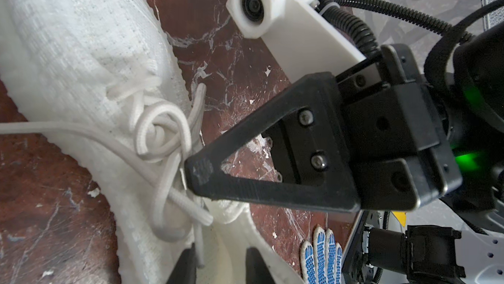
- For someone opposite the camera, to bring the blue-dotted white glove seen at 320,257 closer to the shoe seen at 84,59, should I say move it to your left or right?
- Right.
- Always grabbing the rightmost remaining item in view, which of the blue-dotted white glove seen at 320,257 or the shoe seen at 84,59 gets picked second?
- The shoe.
